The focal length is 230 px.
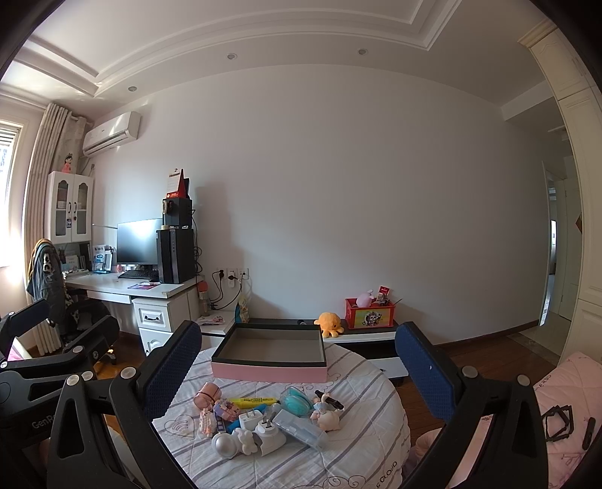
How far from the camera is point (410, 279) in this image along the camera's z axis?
1.681 meters

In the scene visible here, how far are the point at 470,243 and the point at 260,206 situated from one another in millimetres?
1829

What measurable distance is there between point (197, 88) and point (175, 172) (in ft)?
3.272

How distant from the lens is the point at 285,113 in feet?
5.284

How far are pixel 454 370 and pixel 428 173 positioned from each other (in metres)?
2.005

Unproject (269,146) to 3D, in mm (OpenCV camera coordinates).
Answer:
(-207, -852, 1638)

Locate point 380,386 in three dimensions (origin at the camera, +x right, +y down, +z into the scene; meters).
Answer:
(0.194, 0.298, 0.450)

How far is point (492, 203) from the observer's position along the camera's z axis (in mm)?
1598

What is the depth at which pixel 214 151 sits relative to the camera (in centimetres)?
165.0

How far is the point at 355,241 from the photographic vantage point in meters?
1.672

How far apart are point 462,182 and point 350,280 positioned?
1.365m

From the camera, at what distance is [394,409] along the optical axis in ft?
1.202

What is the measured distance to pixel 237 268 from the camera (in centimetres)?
170.9

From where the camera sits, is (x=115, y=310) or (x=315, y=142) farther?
(x=115, y=310)

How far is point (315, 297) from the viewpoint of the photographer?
170.8 cm

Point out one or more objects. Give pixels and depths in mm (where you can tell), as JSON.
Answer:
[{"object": "clear case", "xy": [301, 427]}, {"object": "pink box", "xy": [269, 372], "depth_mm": 494}, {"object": "low cabinet", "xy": [369, 337], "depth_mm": 1368}]
